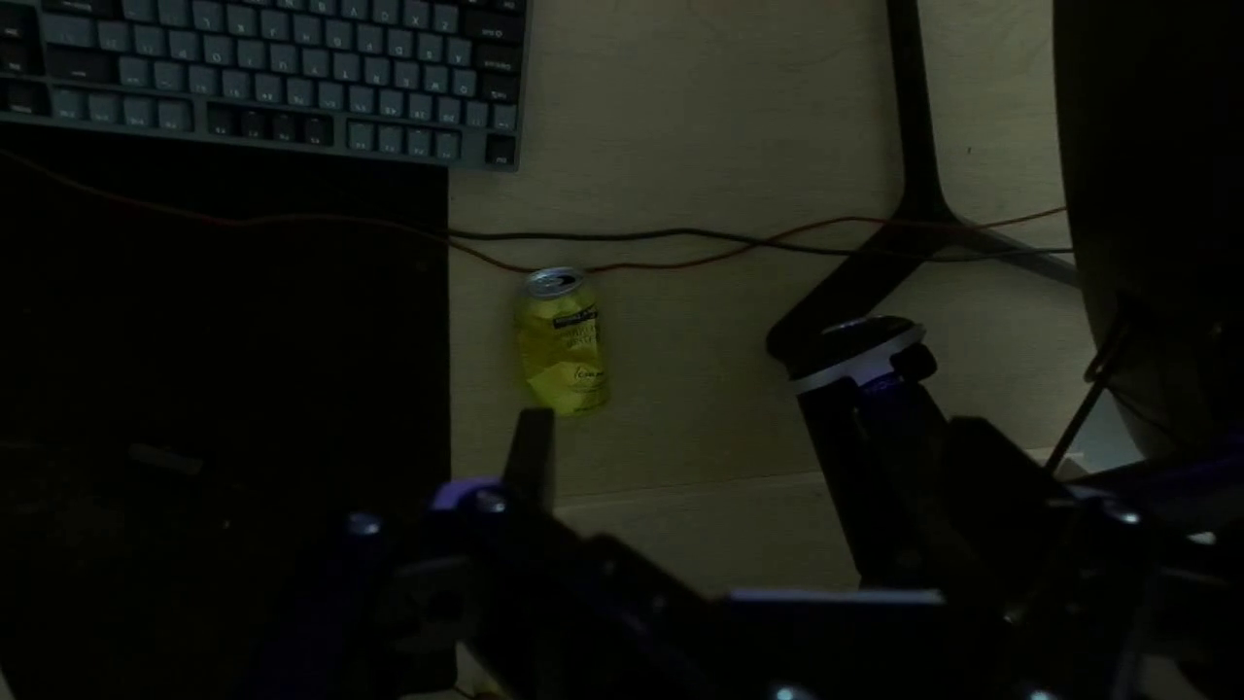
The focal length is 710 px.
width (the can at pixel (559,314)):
70 millimeters
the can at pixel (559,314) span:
123 millimeters
